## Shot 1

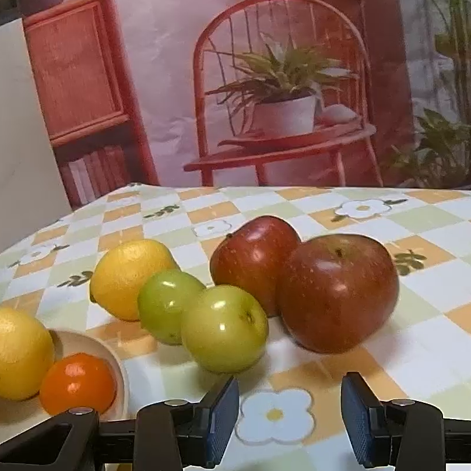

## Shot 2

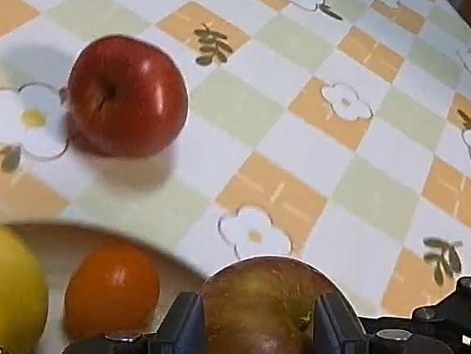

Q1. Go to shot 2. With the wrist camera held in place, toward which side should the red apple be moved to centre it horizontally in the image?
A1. right

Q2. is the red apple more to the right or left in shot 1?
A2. right

